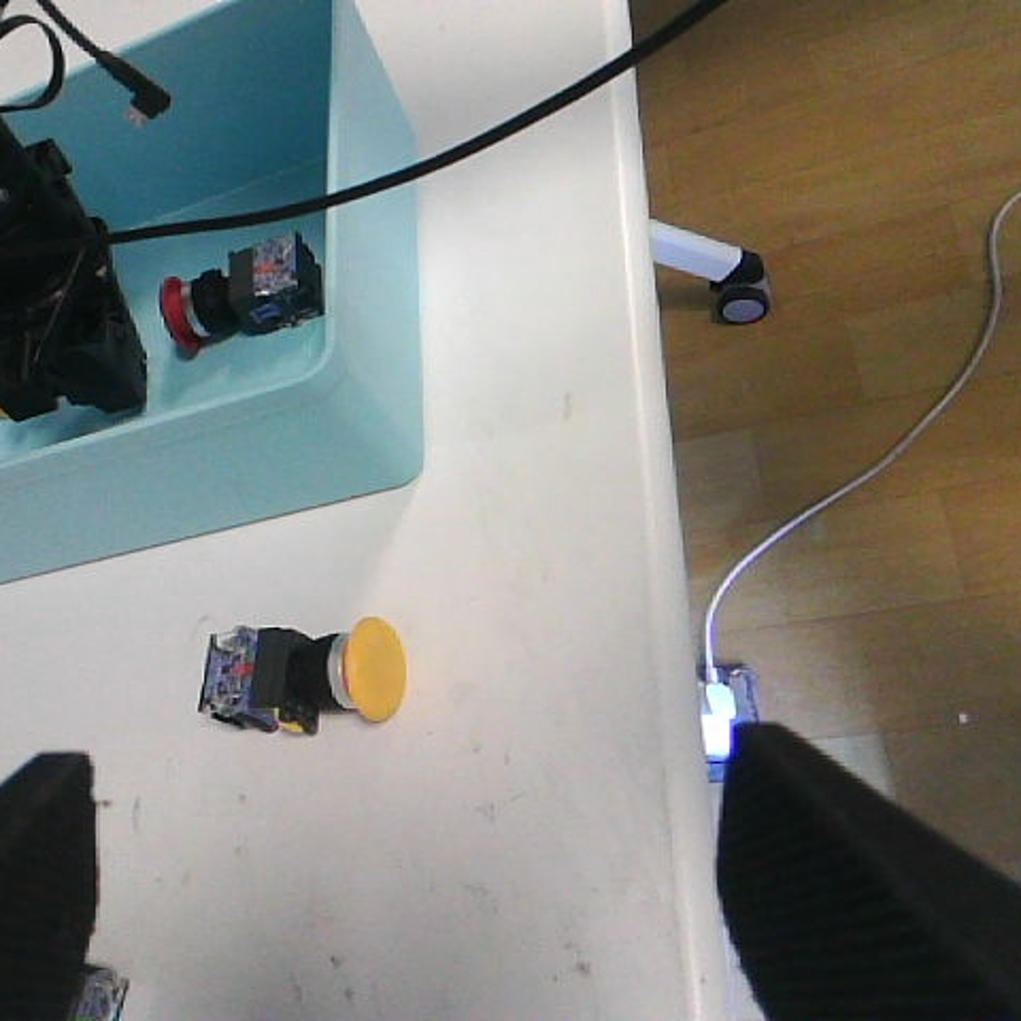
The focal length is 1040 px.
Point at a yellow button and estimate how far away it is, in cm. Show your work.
Position in the image: (373, 658)
Edges: (374, 617), (374, 720)
Span in the image = 720 - 617 = 103 px
Real span: about 3.8 cm
Distance = focal length * real span / span in the image = 1040 * 3.8 / 103 = 38.4 cm
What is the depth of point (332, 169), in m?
0.412
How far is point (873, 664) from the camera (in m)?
1.117
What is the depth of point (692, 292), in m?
1.425
